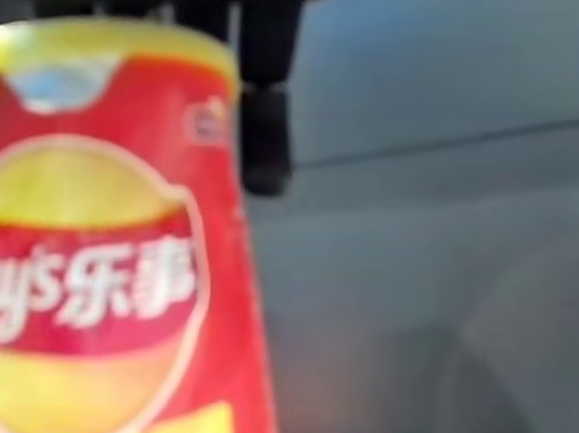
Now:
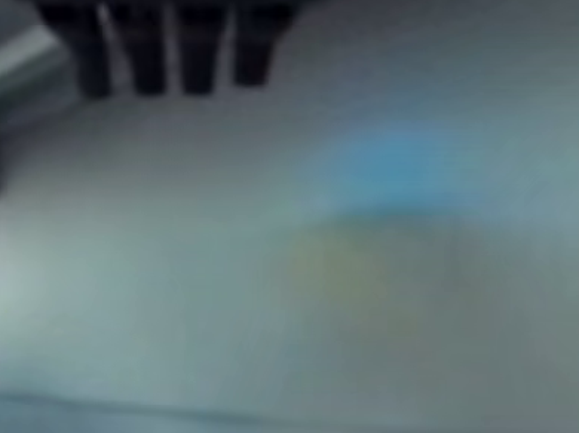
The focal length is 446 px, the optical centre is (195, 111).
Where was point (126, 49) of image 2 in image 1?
moved
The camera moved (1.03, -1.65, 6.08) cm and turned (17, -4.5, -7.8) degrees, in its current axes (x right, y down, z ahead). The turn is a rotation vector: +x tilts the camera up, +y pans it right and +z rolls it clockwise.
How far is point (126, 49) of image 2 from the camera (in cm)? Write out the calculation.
Match in image 1: it moved, so can't triangulate
Estimated depth ≈ 11.1 cm
